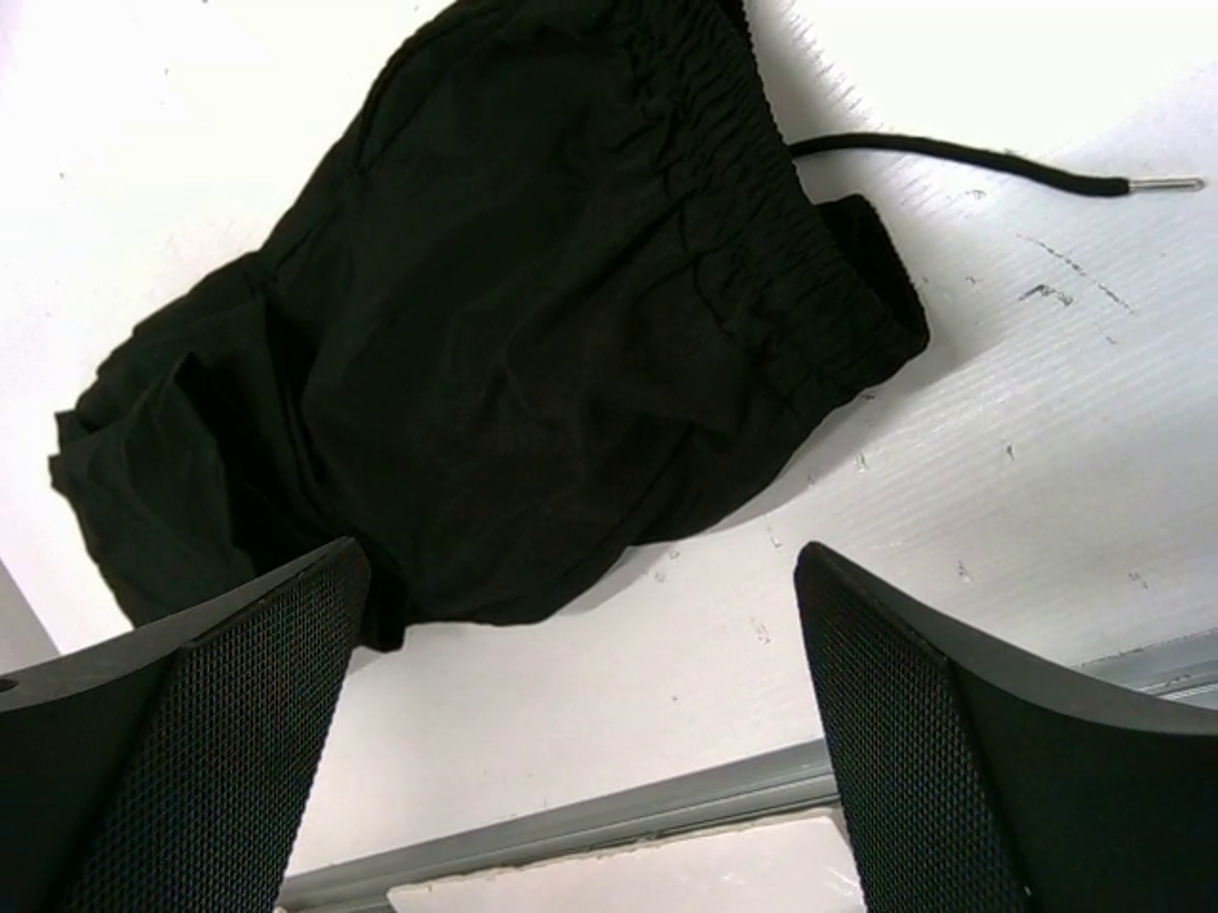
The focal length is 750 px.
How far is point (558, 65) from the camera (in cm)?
26.2
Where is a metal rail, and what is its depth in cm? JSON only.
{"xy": [628, 820], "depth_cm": 42.4}
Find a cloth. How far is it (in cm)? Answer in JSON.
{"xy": [497, 343], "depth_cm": 29.9}
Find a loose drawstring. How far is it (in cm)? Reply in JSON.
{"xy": [990, 160], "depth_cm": 23.5}
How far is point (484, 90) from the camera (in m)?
0.279
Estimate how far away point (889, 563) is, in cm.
29.6
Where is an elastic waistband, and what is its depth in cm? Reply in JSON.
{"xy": [762, 250], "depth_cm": 22.6}
